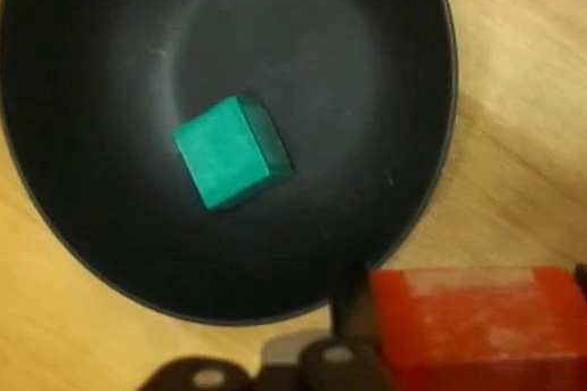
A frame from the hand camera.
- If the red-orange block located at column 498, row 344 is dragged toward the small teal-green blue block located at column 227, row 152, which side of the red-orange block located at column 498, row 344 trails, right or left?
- right
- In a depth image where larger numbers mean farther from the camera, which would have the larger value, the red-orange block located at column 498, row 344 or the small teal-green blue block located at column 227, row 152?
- the small teal-green blue block
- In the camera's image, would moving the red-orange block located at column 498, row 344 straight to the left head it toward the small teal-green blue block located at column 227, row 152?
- yes
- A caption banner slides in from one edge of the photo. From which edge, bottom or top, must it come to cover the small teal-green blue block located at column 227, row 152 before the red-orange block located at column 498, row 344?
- top
